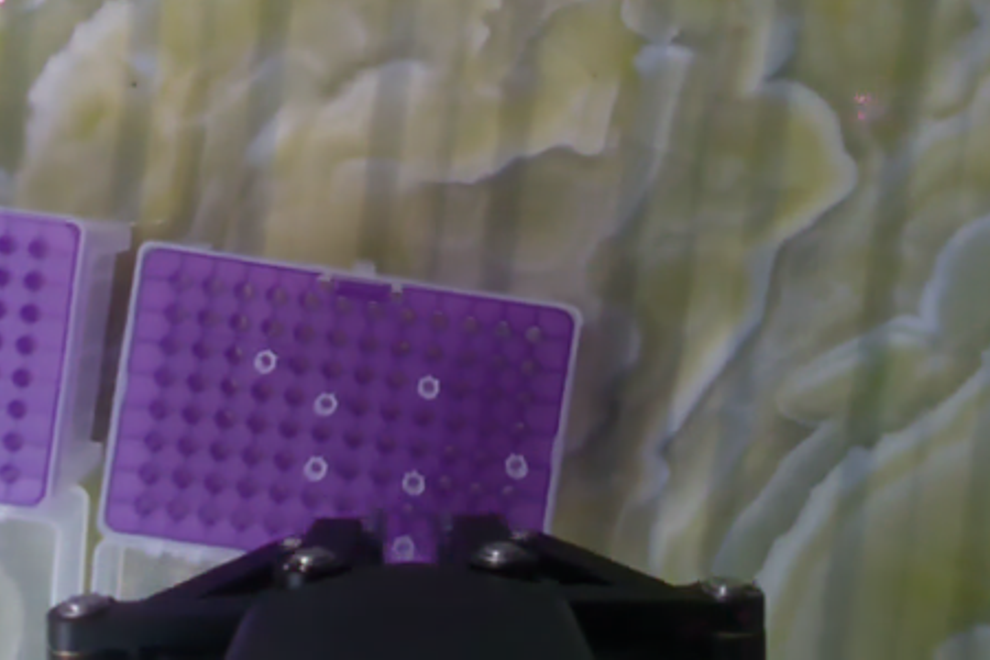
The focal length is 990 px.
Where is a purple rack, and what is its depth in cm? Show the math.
Position in the image: (337, 394)
Endpoints: (120, 386), (557, 452)
Apparent size = sqrt((557 - 120)**2 + (452 - 386)**2) = 442 px
Actual size ~ 12.0 cm
Depth = focal length * actual size / apparent size = 990 * 12.0 / 442 = 26.9 cm
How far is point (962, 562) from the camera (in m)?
0.313
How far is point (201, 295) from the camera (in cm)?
26.8
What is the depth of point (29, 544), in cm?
31.5
